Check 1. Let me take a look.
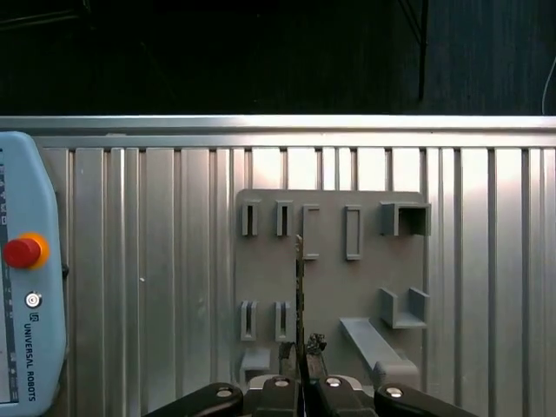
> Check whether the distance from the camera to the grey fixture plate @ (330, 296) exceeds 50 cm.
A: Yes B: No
B
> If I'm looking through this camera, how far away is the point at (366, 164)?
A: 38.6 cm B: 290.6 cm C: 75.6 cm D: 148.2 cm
A
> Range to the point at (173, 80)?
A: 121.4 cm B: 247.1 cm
A
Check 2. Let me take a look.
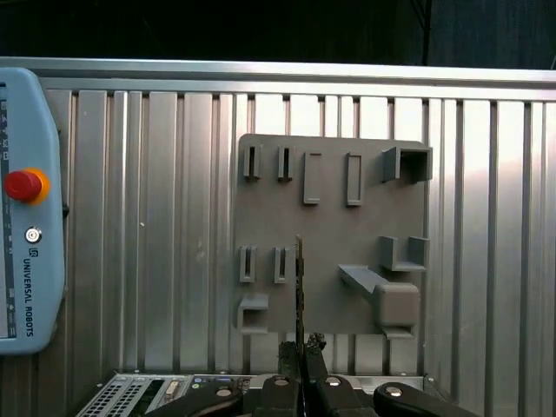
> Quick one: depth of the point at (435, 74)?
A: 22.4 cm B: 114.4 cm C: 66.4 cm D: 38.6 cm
D
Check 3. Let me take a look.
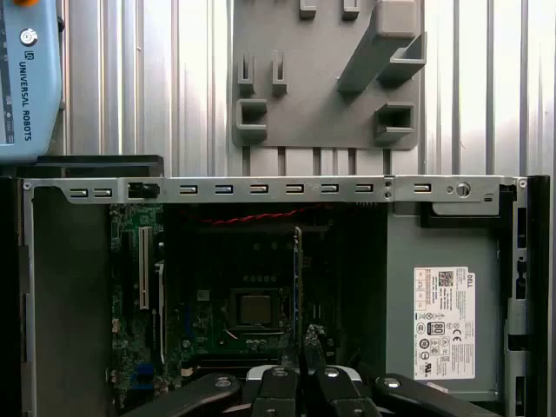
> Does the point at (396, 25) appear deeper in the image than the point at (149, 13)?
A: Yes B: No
B
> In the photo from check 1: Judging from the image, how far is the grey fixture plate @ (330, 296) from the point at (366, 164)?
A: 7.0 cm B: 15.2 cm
B
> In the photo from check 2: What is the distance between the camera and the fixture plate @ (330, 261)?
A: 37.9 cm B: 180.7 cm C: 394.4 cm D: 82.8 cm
A
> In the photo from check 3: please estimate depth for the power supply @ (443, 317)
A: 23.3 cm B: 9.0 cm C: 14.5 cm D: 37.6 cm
A
